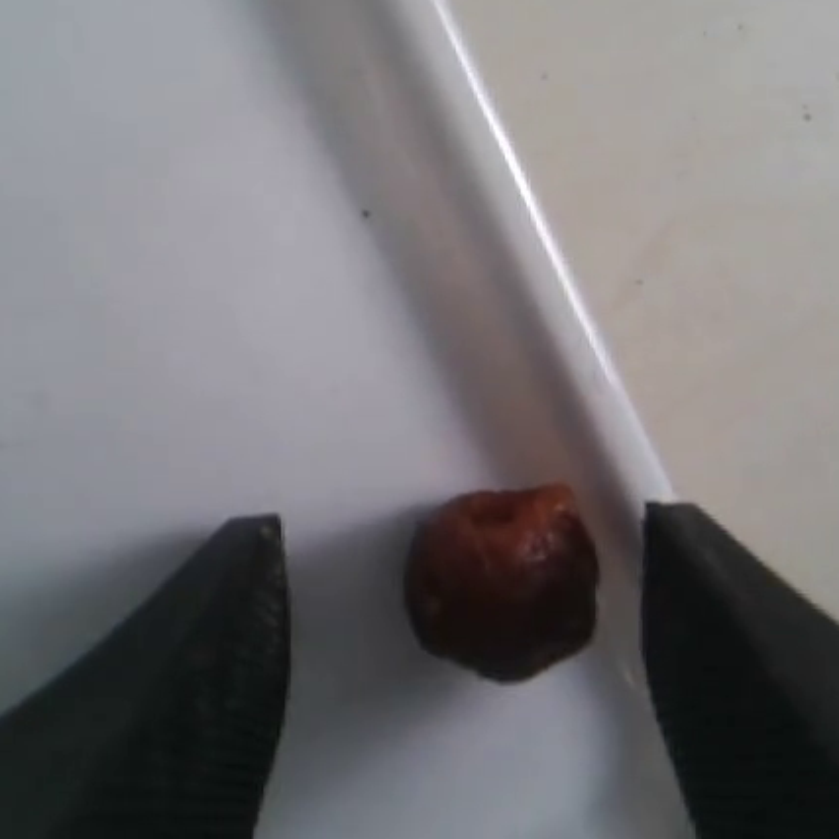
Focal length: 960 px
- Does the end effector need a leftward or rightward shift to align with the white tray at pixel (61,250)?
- left
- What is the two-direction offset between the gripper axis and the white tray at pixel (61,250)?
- left: 46 mm and up: 40 mm
